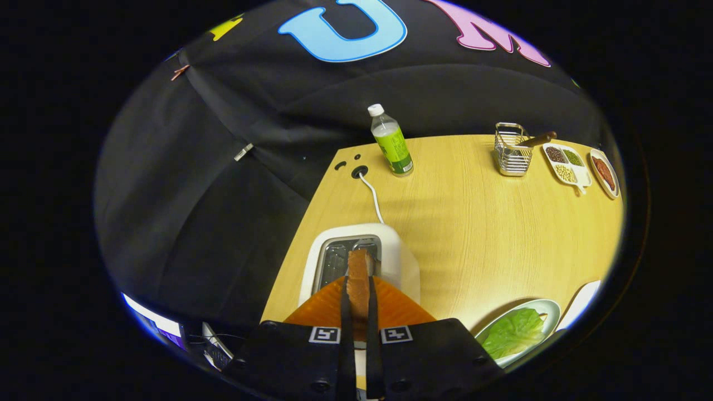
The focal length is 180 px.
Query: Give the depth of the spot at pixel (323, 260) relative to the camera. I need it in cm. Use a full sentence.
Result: The range from the camera to the spot at pixel (323, 260) is 20 centimetres.
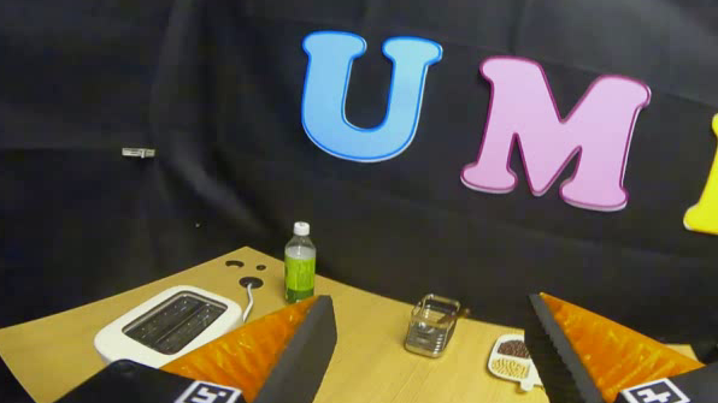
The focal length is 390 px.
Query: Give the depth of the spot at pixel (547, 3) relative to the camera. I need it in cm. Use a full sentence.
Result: The range from the camera to the spot at pixel (547, 3) is 63 centimetres.
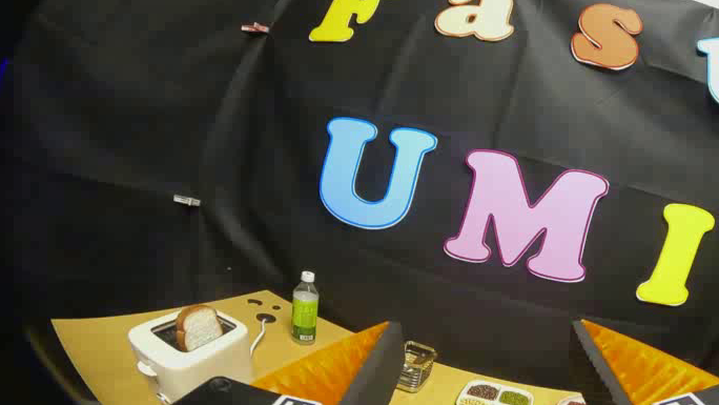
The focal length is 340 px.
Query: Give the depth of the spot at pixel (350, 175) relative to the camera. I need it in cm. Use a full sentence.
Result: The range from the camera to the spot at pixel (350, 175) is 97 centimetres.
